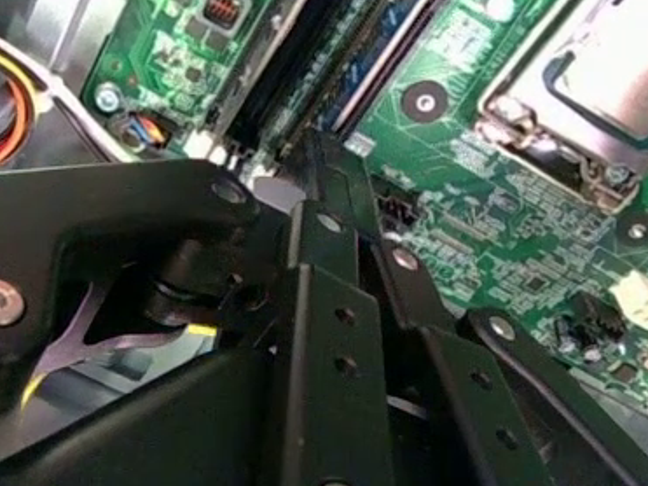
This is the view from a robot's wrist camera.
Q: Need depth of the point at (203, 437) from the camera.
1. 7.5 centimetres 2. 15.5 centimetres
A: 1.
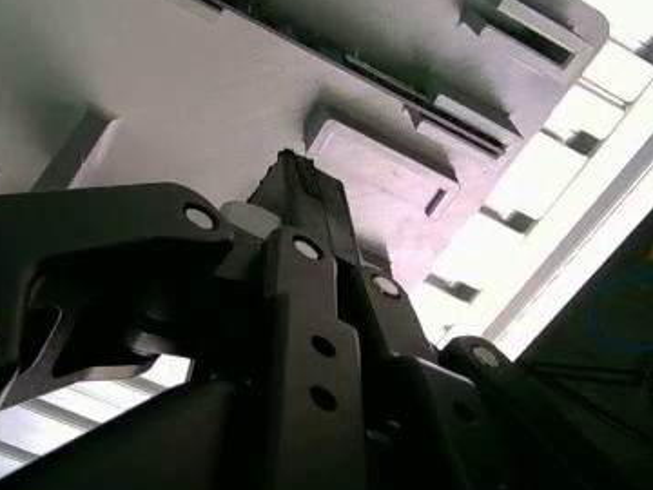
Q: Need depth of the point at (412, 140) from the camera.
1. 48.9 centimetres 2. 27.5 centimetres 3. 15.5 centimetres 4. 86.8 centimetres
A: 2.
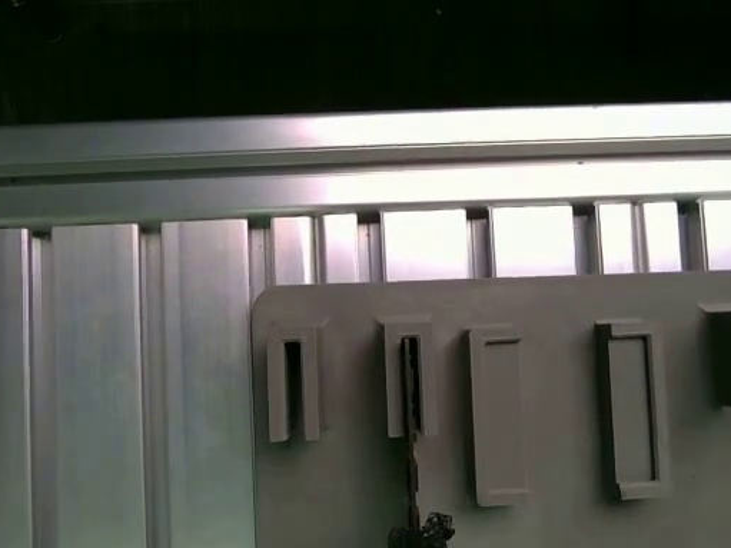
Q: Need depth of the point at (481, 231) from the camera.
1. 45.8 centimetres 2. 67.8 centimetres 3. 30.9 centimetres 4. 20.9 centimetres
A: 4.
